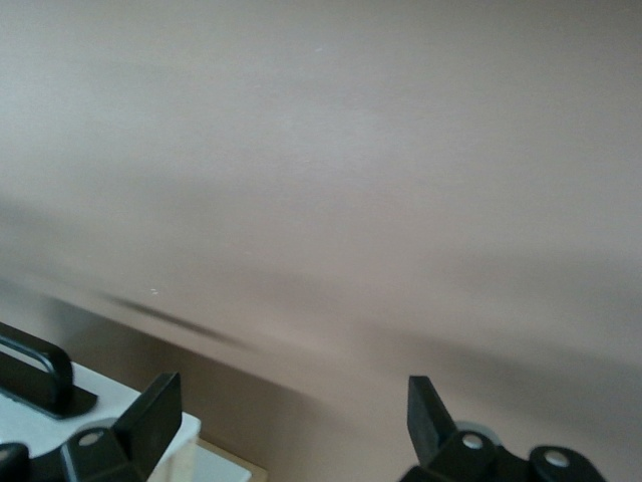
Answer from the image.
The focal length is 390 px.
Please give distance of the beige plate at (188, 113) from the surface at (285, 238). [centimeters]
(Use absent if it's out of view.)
absent
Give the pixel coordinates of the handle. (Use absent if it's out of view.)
(35, 376)
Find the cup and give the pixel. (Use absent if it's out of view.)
absent
